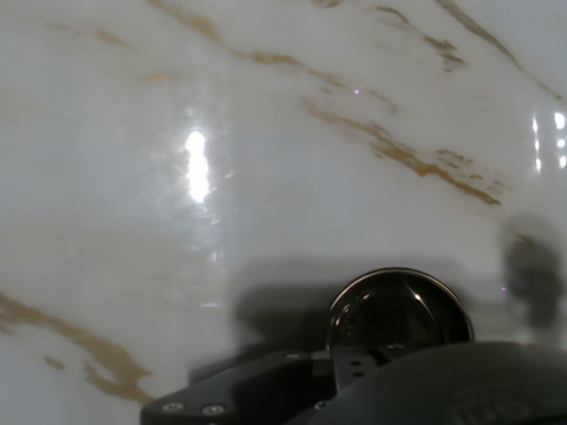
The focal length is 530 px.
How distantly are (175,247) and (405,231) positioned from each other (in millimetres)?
94

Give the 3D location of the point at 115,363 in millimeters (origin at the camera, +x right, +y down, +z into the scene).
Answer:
(-66, 59, 206)

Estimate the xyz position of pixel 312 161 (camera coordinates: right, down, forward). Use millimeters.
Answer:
(12, -21, 219)

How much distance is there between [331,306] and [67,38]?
149 mm

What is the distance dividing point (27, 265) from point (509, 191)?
0.646 ft

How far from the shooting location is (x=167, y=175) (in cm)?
21.2

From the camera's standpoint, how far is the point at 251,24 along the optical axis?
0.716ft

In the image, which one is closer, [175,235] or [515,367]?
[515,367]

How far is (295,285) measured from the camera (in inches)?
8.50

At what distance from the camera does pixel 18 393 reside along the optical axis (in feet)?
0.662

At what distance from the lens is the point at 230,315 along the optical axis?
0.696 ft

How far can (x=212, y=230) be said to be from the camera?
0.213 meters

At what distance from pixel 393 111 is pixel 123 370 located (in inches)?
5.93

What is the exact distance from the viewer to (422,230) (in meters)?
0.223

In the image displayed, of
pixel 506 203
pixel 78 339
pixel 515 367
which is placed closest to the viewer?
pixel 515 367

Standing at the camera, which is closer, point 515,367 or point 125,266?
point 515,367

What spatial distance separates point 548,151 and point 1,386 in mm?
239

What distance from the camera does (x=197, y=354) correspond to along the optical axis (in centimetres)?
21.0

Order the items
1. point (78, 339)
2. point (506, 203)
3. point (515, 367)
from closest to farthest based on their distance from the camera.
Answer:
point (515, 367), point (78, 339), point (506, 203)

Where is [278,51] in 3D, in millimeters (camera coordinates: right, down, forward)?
(-2, -66, 219)

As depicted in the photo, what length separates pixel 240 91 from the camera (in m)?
0.217

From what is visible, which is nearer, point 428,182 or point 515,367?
point 515,367

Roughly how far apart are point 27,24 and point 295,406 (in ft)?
0.583
